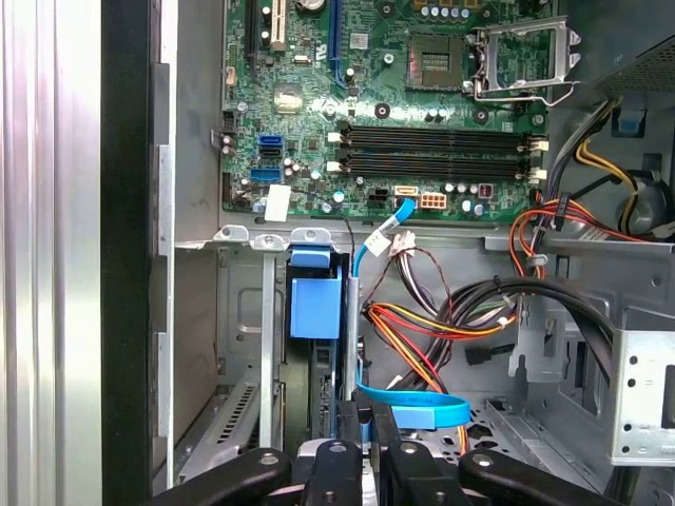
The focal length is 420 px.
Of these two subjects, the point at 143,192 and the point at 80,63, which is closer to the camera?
the point at 143,192

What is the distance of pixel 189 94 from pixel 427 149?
168 millimetres

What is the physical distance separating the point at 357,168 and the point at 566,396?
0.214m

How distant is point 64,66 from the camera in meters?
0.326

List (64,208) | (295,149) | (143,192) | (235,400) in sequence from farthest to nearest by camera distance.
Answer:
(64,208)
(295,149)
(235,400)
(143,192)

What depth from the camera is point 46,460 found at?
0.347m

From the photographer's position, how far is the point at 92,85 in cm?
32.7

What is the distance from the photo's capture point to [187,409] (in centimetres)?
24.7

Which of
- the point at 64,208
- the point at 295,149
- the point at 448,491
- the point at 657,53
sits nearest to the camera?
the point at 448,491

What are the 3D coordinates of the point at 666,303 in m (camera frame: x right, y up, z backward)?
(0.156, -0.021, -0.196)

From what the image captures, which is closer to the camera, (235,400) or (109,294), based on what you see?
(109,294)

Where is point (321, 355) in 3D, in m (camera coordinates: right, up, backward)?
(-0.007, -0.044, -0.190)

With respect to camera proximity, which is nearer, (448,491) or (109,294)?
(448,491)

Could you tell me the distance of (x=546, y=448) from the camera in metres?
0.275

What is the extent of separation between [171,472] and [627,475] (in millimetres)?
212

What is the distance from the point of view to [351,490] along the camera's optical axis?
8.8 centimetres

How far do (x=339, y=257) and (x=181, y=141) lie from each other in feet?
0.415

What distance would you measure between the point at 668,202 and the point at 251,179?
32.3 cm

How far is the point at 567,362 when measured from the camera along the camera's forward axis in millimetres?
329

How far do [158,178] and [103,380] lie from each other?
8.3 cm

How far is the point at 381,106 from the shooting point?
1.018 ft

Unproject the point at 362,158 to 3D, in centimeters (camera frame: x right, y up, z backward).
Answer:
(1.8, 7.4, -30.9)

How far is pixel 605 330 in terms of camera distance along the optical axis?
0.224m
